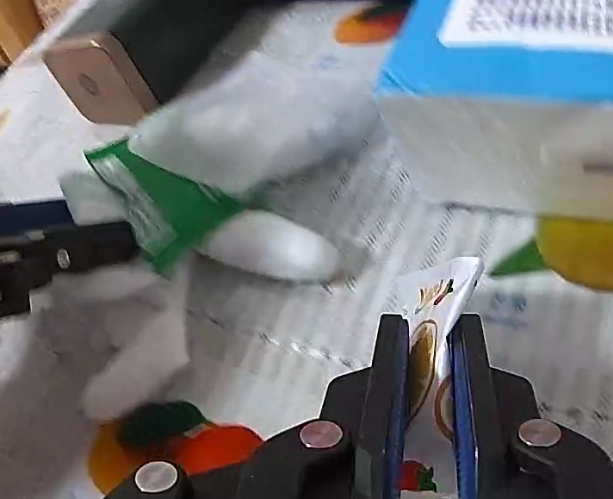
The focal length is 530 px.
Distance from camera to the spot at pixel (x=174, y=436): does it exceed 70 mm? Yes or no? Yes.
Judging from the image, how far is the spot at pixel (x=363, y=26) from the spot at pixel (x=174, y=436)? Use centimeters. 22.6
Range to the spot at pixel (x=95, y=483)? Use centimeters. 17.7
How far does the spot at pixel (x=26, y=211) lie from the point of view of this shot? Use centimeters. 23.5
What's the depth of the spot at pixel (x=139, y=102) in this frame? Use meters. 0.285
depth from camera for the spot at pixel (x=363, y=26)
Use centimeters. 27.5
